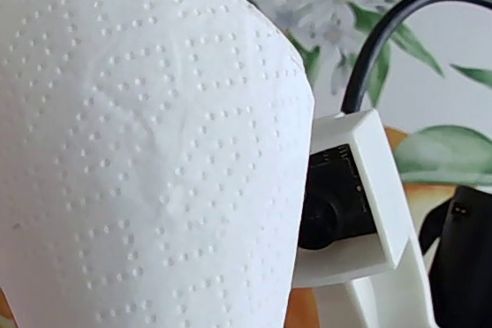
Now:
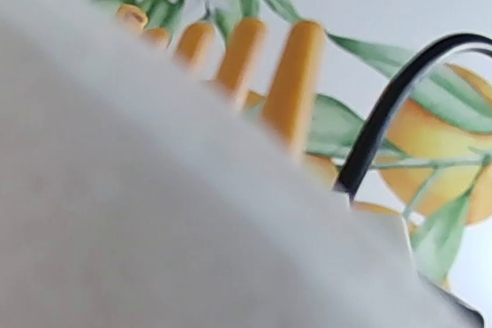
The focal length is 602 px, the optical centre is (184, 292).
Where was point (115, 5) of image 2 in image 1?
hidden
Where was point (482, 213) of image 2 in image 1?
out of view
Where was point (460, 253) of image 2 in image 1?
out of view
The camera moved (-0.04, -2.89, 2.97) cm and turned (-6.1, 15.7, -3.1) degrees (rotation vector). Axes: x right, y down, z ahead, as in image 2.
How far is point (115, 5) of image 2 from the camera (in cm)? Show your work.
Match in image 1: hidden, so can't triangulate
Depth by eye ≈ 69.4 cm
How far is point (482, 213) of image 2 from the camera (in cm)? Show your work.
Match in image 1: out of view, so can't triangulate
Depth by eye ≈ 67.7 cm
